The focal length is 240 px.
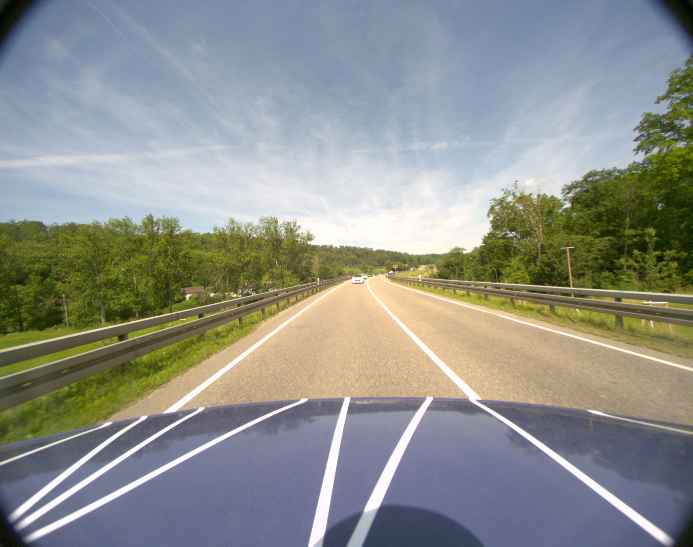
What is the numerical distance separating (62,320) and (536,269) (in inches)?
3966

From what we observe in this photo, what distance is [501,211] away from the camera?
44.2 m

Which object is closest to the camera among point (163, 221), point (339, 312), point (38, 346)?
point (339, 312)

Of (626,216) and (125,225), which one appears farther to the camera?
(125,225)

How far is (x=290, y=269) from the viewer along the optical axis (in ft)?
210

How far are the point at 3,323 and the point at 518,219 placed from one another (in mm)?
115585

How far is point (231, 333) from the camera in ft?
23.2

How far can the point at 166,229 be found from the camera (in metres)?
55.6

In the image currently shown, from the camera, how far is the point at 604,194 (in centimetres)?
4075

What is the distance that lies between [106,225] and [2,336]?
104ft

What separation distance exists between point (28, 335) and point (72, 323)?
6265mm

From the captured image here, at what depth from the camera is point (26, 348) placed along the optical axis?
37.9 meters

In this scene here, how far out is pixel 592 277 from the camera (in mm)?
29612

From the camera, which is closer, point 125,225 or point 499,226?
point 499,226

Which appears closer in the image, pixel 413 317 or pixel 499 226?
pixel 413 317

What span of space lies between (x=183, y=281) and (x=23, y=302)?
3701cm

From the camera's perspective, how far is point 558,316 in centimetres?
792

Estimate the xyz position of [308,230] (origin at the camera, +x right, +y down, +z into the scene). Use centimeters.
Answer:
(-1049, -1209, 6436)

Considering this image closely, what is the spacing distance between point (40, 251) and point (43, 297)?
57.2 ft

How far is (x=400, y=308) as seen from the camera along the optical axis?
1138cm

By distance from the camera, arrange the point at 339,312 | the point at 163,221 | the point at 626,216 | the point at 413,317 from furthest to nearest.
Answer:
the point at 163,221 → the point at 626,216 → the point at 339,312 → the point at 413,317

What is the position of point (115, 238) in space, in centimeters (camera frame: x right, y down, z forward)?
(-5264, -858, 5518)

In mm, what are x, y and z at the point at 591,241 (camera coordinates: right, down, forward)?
(29681, -4229, 29600)
